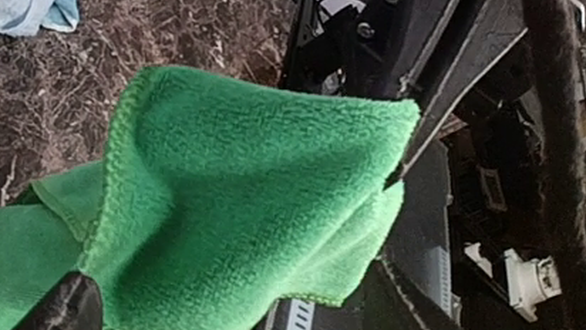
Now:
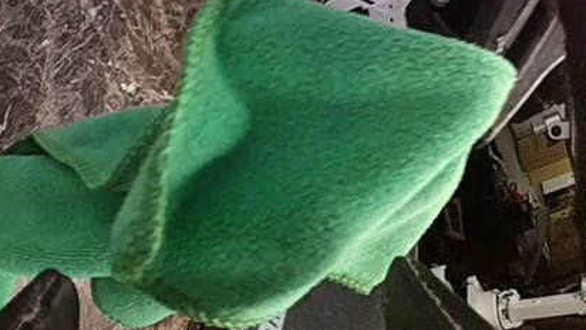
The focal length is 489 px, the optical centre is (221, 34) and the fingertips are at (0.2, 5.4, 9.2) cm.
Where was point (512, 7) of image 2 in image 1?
[417, 41]
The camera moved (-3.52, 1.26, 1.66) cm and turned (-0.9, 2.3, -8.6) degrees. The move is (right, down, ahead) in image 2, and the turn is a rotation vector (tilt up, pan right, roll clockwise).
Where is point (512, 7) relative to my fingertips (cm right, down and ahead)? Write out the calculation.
Same point in image 1: (417, 41)
Lens distortion: too large to triangulate
Depth by eye ≈ 12.4 cm
Right of the camera ≈ 8.4 cm
Down from the camera ≈ -0.8 cm
From the fingertips = (right, down, depth) − fingertips = (8.4, -0.8, 12.4) − (0.2, 5.4, 9.2) = (8.2, -6.2, 3.2) cm
Between the fingers? no
